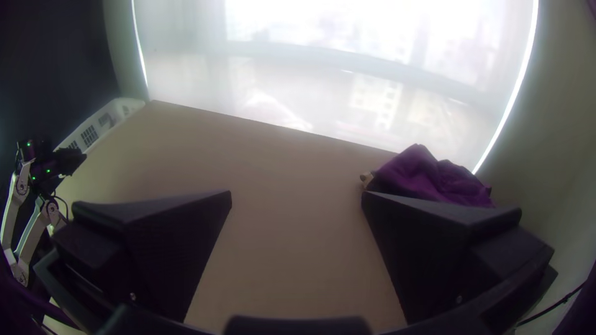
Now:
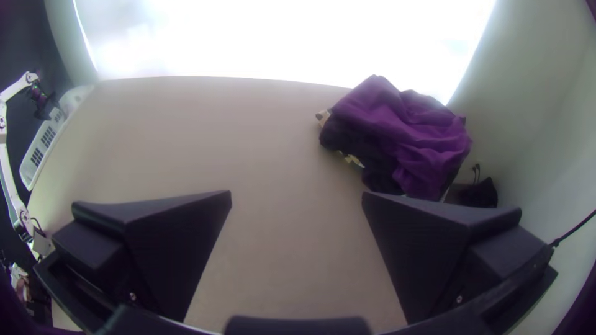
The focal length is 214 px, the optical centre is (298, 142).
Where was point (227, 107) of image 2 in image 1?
[279, 156]
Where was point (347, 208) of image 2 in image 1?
[377, 262]
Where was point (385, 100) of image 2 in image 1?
[423, 168]
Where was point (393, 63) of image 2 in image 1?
[433, 128]
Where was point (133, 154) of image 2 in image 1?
[181, 181]
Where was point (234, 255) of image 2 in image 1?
[269, 289]
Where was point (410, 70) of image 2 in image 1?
[448, 135]
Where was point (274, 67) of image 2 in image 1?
[322, 122]
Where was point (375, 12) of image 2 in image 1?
[421, 78]
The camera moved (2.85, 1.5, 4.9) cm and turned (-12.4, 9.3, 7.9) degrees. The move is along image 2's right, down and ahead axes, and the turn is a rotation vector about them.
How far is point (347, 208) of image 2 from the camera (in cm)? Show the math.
Same point in image 1: (377, 262)
Lens distortion: too large to triangulate
Depth by eye ≈ 35.3 cm
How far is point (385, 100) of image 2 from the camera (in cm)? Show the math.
Same point in image 1: (423, 168)
Lens distortion: too large to triangulate
Depth by eye ≈ 37.8 cm
